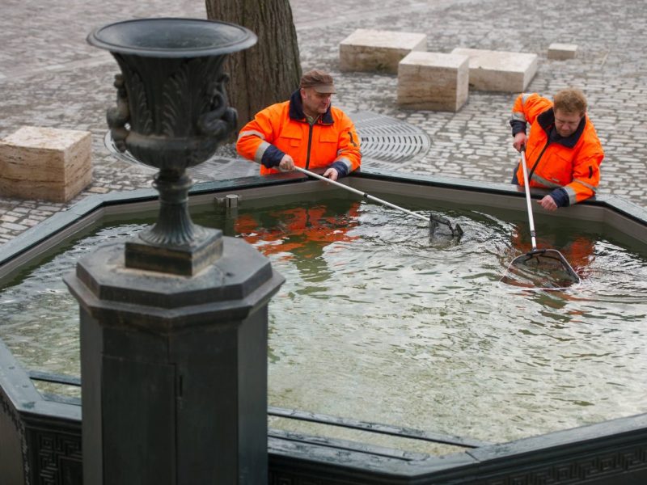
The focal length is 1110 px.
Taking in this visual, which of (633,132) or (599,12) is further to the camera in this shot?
(599,12)

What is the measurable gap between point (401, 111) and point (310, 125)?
5.39m

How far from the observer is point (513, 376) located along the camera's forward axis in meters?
5.80

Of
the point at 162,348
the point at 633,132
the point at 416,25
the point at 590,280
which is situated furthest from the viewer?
the point at 416,25

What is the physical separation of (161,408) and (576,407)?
2.34 meters

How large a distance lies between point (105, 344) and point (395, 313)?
2.66 meters

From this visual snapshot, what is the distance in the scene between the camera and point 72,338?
6176 millimetres

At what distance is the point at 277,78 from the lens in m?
11.9

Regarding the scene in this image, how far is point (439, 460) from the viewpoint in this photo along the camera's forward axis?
456 cm

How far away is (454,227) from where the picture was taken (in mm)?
7590

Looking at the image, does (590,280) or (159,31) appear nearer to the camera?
(159,31)

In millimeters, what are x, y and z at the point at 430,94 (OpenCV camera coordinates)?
(1302, -1803, 13445)

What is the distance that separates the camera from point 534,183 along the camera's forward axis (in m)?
8.06

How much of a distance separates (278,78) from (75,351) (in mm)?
6408

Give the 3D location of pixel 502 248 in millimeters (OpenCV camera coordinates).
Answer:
(1201, 41, 7418)

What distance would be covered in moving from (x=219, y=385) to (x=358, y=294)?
2657 millimetres

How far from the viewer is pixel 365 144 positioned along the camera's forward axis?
39.7 feet

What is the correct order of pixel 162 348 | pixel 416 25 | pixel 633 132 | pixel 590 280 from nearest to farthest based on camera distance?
pixel 162 348
pixel 590 280
pixel 633 132
pixel 416 25

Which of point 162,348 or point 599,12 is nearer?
point 162,348

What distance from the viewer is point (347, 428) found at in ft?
16.9

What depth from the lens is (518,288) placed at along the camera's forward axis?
6789mm

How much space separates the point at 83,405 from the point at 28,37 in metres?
13.8

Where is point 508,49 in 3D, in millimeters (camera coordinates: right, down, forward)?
(2798, -2920, 16750)
